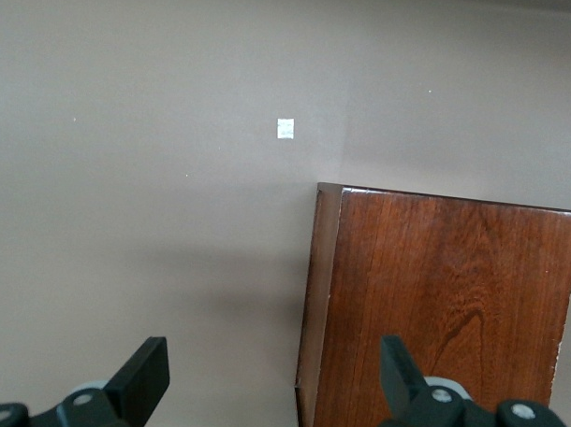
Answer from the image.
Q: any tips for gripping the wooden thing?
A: Don't rub the fingers along its edges, as the finish is already chipped there.
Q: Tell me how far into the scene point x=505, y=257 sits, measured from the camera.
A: About 14.6 inches
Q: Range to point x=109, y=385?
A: About 4.5 inches
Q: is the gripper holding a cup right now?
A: No, there's no cup in view.
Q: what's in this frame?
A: A reddish-brown wooden box-like object sits on or against a plain grey surface with a small white square near it, and two black gripper fingers show at the bottom edge.
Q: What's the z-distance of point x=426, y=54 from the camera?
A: About 21.8 inches
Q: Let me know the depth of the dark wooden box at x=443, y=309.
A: About 14.6 inches
